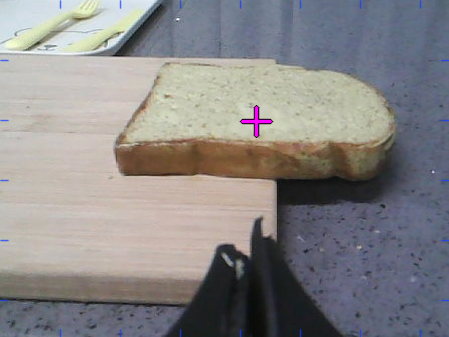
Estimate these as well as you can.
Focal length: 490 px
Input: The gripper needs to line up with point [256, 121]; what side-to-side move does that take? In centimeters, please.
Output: 0.5cm right
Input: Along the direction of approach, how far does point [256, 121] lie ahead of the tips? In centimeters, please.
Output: 15.4cm
